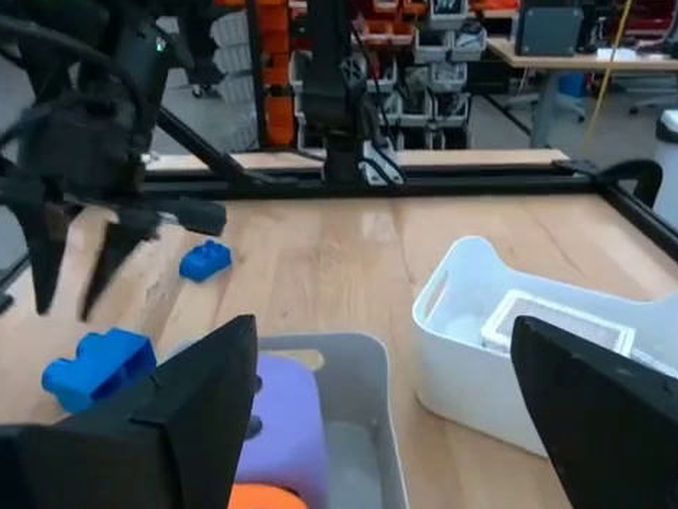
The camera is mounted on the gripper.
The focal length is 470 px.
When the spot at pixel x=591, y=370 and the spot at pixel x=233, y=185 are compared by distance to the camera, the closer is the spot at pixel x=591, y=370.
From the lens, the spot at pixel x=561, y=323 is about 33 cm away.
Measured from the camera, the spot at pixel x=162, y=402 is 7 cm away.
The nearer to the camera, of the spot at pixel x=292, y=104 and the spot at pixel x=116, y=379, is the spot at pixel x=116, y=379.
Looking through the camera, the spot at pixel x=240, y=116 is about 278 cm away.
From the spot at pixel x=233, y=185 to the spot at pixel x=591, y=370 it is 61 cm.
